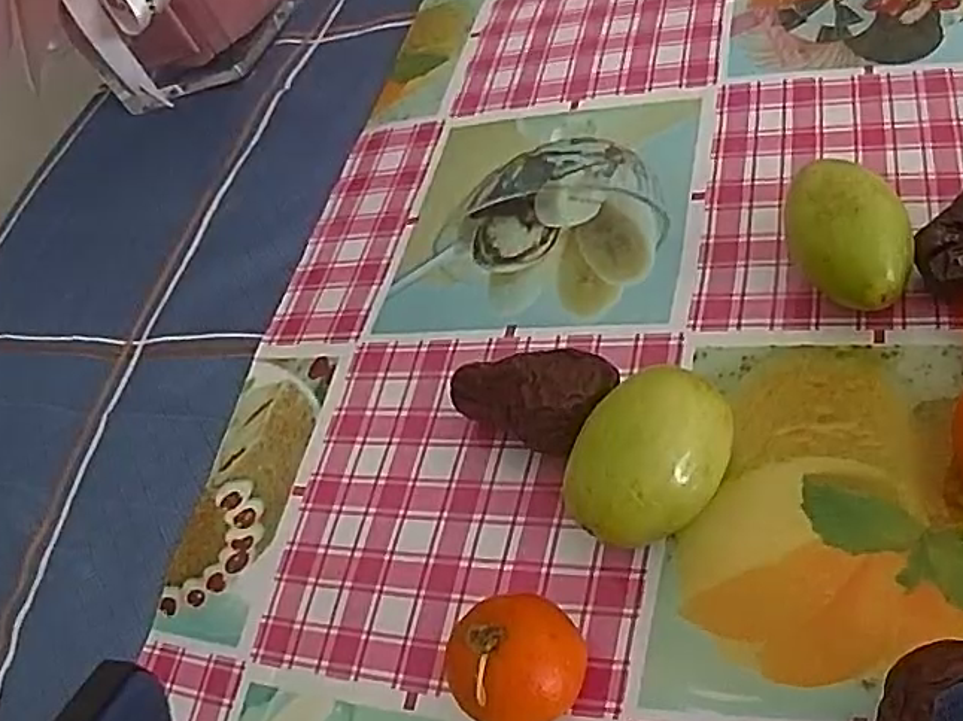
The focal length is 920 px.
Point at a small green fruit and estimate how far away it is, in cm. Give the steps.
Position in the image: (646, 465)
Opposite edges: (596, 537), (702, 378)
Span in the image = √((702 − 596)² + (537 − 378)²) = 191 px
True span ≈ 5.0 cm
Distance from the camera = focal length × true span / span in the image = 920 × 5.0 / 191 = 24.1 cm
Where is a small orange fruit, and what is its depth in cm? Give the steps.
Position in the image: (513, 659)
Opposite edges: (453, 696), (576, 628)
Span in the image = √((576 − 453)² + (696 − 628)²) = 141 px
True span ≈ 3.5 cm
Distance from the camera = focal length × true span / span in the image = 920 × 3.5 / 141 = 22.8 cm
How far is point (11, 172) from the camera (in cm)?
99.4
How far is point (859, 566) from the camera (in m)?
0.230
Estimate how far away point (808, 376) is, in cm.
26.7
